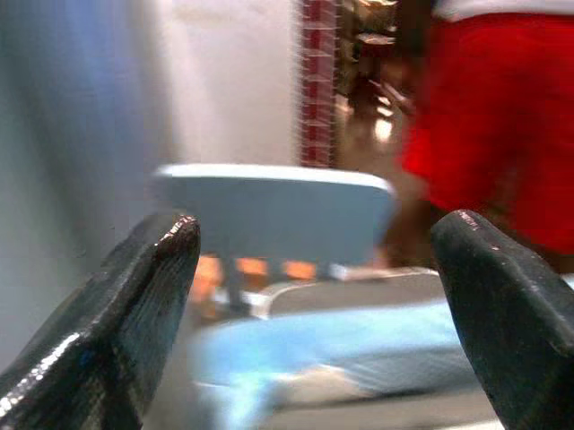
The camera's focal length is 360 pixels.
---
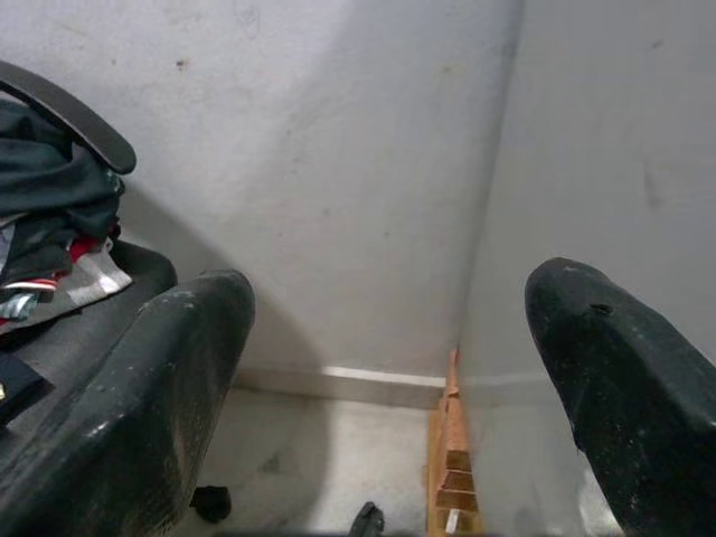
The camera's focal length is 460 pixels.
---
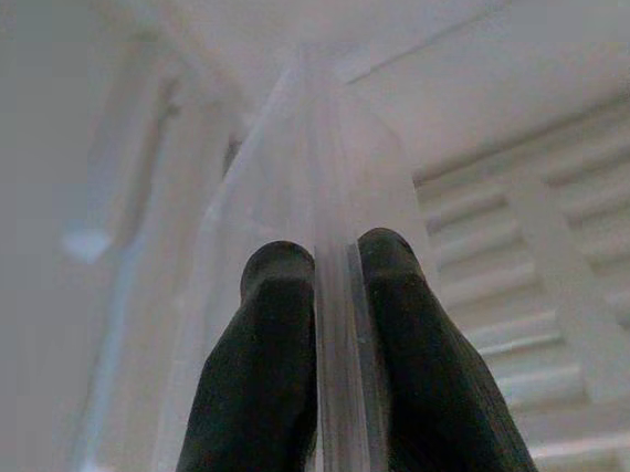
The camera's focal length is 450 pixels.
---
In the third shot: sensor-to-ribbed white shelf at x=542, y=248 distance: 279 millimetres
